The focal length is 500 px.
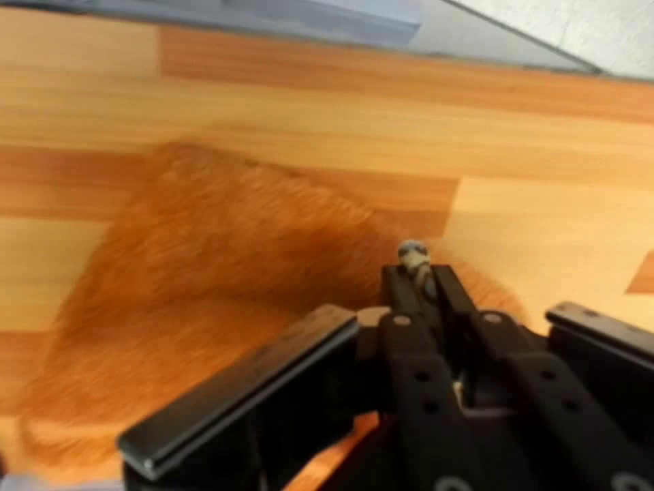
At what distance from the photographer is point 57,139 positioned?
17.9 cm

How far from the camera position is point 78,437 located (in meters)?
0.22

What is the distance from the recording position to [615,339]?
0.11 metres

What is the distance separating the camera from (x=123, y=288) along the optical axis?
8.01 inches

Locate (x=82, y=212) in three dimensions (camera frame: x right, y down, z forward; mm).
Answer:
(-94, -13, 196)

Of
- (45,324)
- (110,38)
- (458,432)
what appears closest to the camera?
(458,432)

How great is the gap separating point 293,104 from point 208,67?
31mm

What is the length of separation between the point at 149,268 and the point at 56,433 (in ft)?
0.28

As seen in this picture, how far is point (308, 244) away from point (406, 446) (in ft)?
0.43

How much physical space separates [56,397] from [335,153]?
15.2 cm

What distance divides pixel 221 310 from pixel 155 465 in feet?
0.43

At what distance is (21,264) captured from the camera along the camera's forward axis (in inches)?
8.10

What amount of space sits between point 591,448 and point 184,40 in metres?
0.16

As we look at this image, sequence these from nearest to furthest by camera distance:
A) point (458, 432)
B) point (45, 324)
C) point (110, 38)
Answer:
1. point (458, 432)
2. point (110, 38)
3. point (45, 324)

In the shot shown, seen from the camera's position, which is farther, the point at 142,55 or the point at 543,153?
the point at 543,153

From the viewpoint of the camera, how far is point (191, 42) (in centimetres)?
16.6

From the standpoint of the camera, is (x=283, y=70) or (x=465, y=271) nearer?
(x=283, y=70)

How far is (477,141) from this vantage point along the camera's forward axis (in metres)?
0.20

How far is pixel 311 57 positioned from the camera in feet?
0.57

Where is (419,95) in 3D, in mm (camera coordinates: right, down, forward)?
(35, -56, 184)

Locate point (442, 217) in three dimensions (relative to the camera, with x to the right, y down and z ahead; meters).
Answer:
(0.050, -0.012, 0.214)

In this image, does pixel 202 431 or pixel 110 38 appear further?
pixel 110 38

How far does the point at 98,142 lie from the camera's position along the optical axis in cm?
18.1
